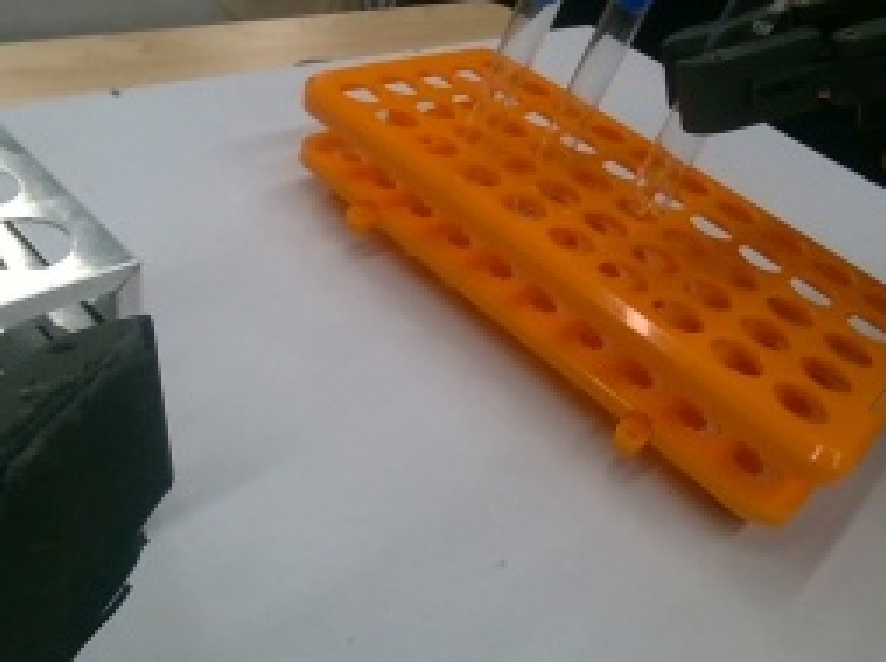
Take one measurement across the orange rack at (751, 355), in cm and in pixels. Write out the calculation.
Real size ≈ 24.0 cm
Opposite edges: (307, 90), (875, 444)
Size in pixels = √((875 - 307)² + (444 - 90)²) = 669 px
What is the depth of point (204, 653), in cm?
17.8
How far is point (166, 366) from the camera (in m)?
0.242
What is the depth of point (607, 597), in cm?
21.9
